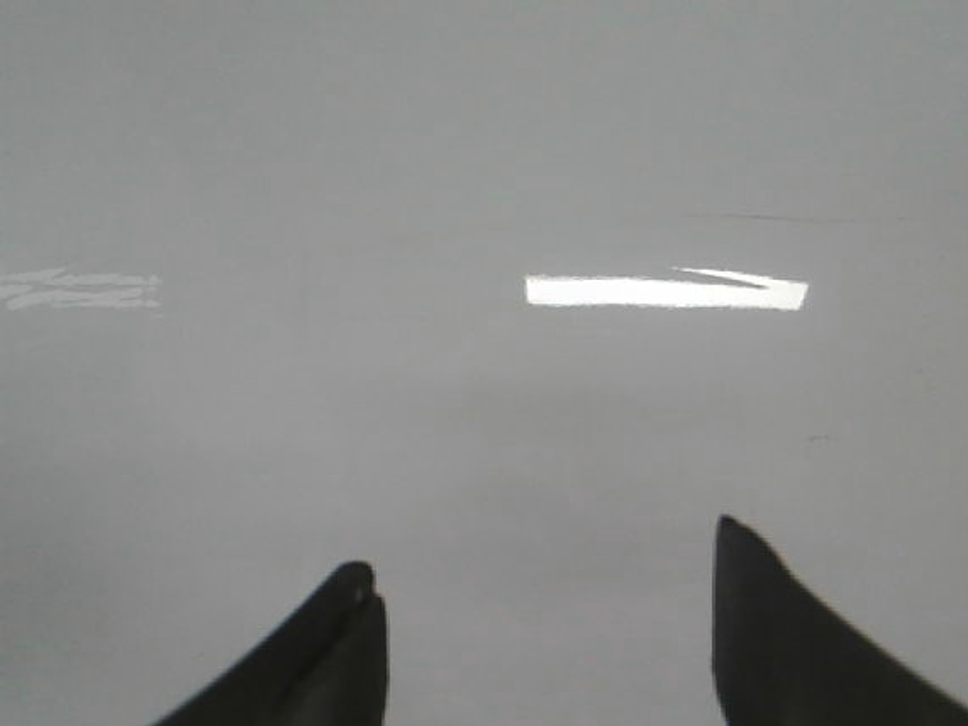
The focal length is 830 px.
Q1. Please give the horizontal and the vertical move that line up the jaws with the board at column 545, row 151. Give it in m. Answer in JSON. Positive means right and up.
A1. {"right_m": -0.002, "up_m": 0.038}

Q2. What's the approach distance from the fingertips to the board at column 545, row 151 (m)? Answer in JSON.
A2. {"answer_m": 0.297}

